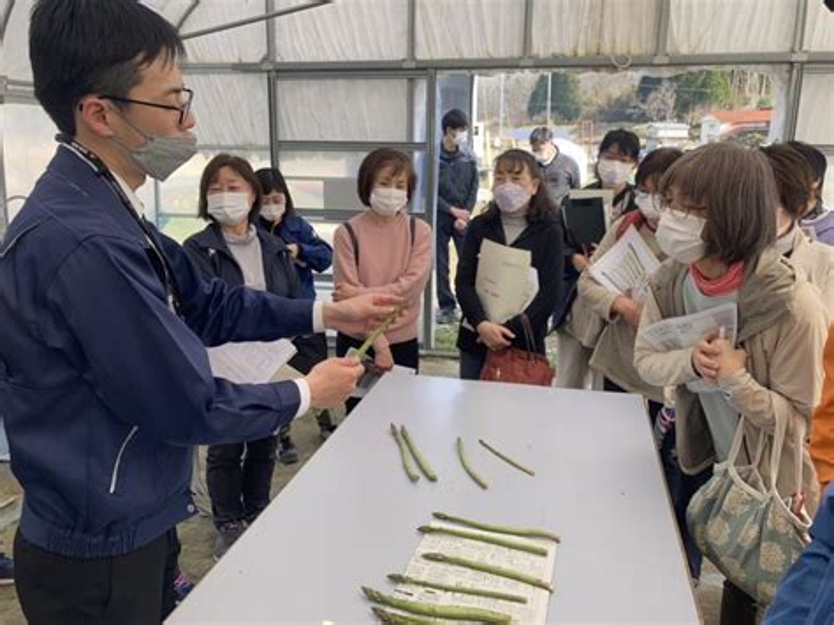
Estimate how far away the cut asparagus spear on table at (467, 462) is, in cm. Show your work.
Edges: (457, 437), (485, 489)
True size: about 14.4 cm
Size in pixels = sqrt((485 - 457)^2 + (489 - 437)^2) = 59 px
Focal length: about 680 px
Depth = focal length * true size / size in pixels = 680 * 14.4 / 59 = 166.0 cm
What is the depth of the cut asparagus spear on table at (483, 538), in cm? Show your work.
Edges: (420, 526), (547, 550)
True size: about 25.4 cm
Size in pixels = sqrt((547 - 420)^2 + (550 - 526)^2) = 129 px
Depth = focal length * true size / size in pixels = 680 * 25.4 / 129 = 133.9 cm
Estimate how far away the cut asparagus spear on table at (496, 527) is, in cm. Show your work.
Edges: (431, 515), (560, 539)
True size: about 26.4 cm
Size in pixels = sqrt((560 - 431)^2 + (539 - 515)^2) = 131 px
Depth = focal length * true size / size in pixels = 680 * 26.4 / 131 = 137.0 cm
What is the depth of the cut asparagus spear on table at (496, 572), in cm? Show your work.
Edges: (422, 553), (552, 587)
True size: about 24.6 cm
Size in pixels = sqrt((552 - 422)^2 + (587 - 553)^2) = 134 px
Depth = focal length * true size / size in pixels = 680 * 24.6 / 134 = 124.8 cm
